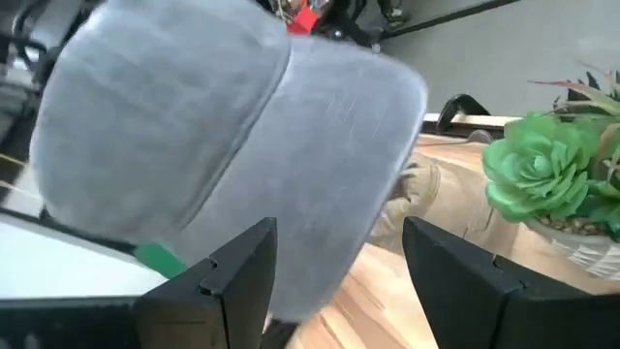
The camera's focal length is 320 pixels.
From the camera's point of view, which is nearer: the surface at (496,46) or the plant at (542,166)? plant at (542,166)
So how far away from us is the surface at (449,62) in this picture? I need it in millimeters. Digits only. 2131
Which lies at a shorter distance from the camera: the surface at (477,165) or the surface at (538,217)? surface at (538,217)
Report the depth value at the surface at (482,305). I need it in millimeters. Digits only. 65
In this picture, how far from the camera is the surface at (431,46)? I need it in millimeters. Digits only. 2399
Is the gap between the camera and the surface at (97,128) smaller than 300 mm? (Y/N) Y.
